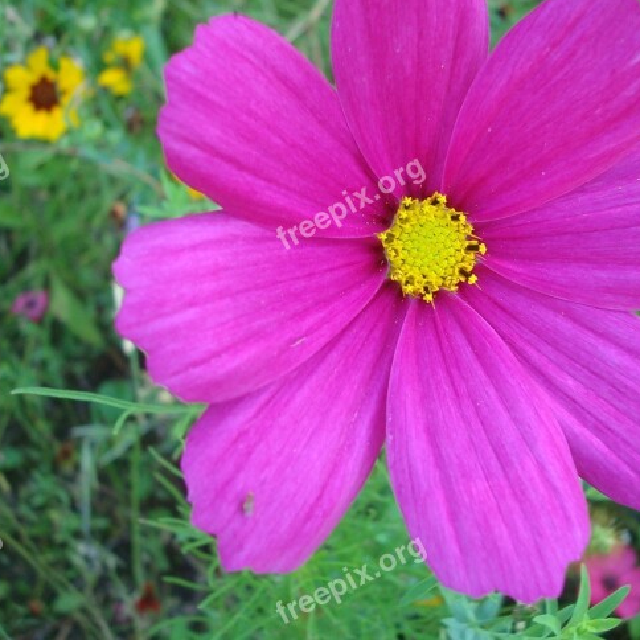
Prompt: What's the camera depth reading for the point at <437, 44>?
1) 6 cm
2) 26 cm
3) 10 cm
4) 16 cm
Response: 4

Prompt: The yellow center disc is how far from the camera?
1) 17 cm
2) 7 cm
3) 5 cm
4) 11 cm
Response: 1

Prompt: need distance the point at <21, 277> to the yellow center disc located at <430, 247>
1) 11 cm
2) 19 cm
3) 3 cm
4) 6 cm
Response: 1

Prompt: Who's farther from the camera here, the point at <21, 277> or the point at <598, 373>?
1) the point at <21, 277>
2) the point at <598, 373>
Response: 1

